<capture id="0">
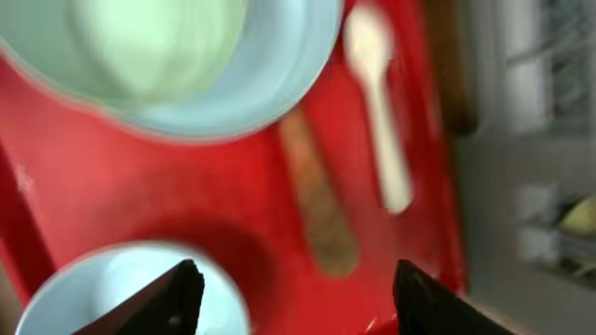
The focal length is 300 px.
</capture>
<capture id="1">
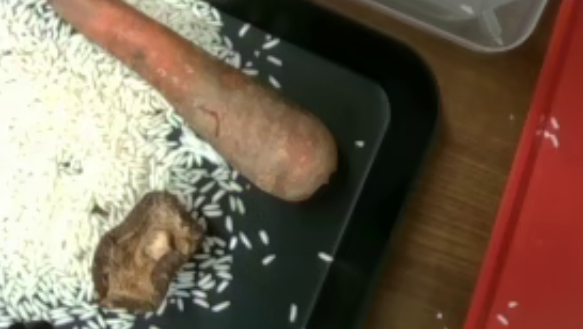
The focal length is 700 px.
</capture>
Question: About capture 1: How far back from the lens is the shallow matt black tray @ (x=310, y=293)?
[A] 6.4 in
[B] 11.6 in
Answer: [B]

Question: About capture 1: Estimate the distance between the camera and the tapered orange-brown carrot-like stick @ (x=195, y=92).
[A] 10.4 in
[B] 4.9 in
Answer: [A]

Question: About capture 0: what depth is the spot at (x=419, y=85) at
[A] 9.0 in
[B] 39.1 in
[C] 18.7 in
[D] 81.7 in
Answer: [A]

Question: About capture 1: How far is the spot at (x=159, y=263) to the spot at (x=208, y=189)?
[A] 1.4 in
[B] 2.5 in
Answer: [A]

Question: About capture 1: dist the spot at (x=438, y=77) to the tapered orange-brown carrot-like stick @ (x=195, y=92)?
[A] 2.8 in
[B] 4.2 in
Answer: [B]

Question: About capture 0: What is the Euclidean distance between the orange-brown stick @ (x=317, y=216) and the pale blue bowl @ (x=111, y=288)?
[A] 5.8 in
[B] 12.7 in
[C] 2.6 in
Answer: [A]

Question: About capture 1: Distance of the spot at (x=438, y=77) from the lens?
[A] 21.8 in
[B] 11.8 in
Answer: [B]

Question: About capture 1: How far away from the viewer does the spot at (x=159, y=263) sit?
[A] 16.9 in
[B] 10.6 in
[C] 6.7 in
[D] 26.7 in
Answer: [B]

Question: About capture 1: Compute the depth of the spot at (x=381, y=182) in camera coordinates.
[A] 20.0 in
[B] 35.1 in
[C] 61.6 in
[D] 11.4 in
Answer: [D]

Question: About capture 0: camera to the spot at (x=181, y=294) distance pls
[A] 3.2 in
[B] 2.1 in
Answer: [A]

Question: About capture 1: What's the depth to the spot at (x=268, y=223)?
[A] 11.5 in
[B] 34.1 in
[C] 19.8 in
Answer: [A]

